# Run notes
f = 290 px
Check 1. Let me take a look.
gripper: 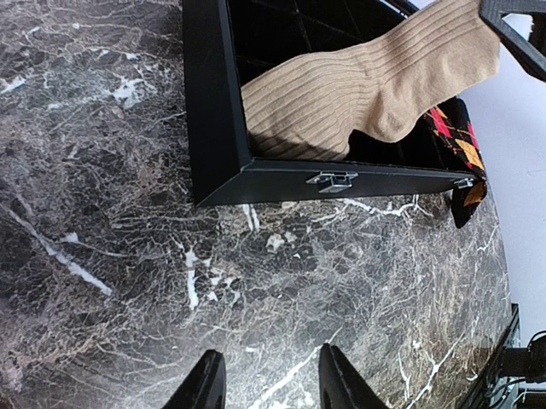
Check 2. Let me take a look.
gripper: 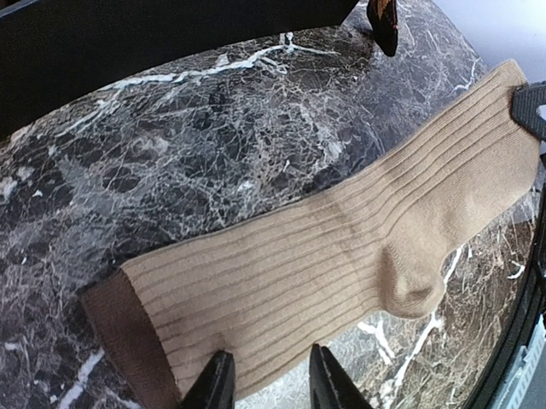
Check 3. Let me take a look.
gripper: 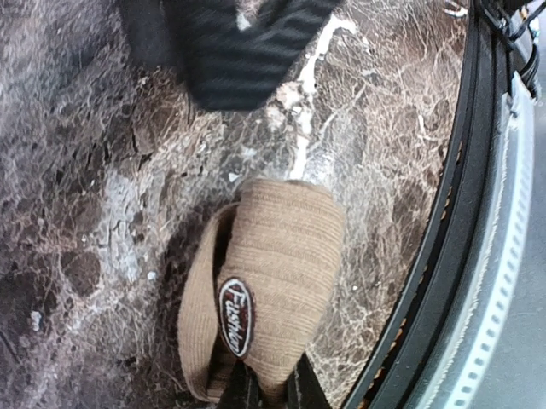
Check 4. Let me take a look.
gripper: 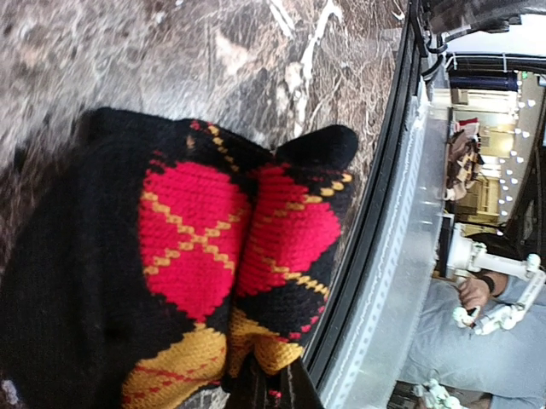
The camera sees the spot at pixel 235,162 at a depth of 0.075m.
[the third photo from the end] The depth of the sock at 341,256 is 0.158m.
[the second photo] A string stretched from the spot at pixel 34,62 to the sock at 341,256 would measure 0.188m.
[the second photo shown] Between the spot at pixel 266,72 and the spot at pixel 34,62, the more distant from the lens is the spot at pixel 266,72.
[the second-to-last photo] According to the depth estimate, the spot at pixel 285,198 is 0.079m from the camera.
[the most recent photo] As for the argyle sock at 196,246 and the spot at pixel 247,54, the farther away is the spot at pixel 247,54.
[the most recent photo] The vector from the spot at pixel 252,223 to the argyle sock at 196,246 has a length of 0.016m.
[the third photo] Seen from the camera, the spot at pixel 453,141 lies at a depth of 0.157m.
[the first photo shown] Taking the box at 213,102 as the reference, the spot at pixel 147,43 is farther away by 0.044m.
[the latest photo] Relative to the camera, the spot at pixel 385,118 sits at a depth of 0.202m.
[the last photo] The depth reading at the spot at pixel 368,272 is 0.207m.
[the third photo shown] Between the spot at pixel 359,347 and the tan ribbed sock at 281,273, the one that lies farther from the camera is the spot at pixel 359,347.
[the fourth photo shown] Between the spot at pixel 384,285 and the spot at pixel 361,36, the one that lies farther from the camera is the spot at pixel 384,285.
